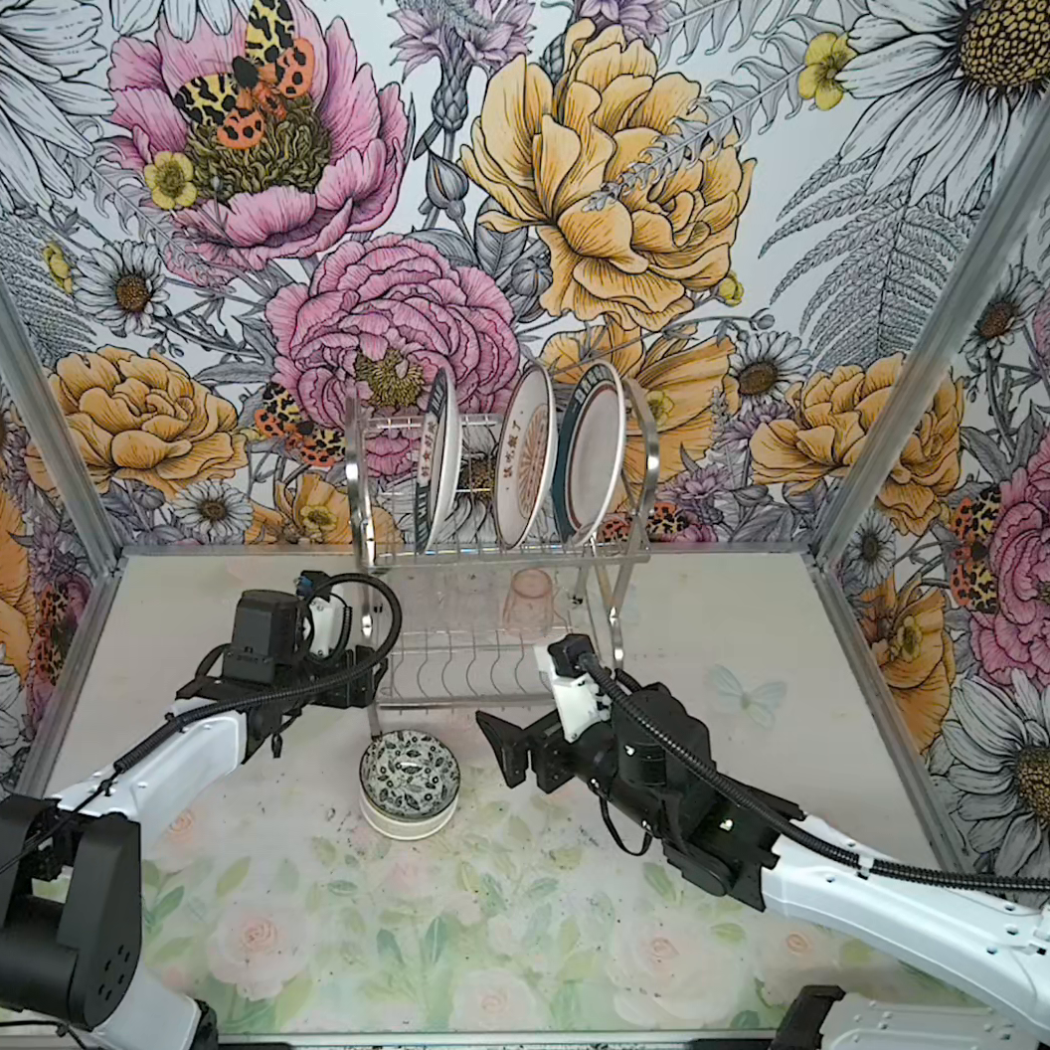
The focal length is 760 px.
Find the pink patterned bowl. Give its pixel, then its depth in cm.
(407, 773), 92.4 cm
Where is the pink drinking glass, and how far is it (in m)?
(525, 601), 1.031 m
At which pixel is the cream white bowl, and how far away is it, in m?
(427, 826), 0.861 m
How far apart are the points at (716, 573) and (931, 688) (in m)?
0.34
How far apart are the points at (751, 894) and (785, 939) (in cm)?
36.0
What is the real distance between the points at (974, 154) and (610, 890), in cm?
93.1
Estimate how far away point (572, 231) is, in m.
0.91
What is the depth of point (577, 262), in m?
0.94
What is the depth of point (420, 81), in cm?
79.7
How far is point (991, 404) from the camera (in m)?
0.93
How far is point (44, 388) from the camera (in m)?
1.04
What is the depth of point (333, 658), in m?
0.82
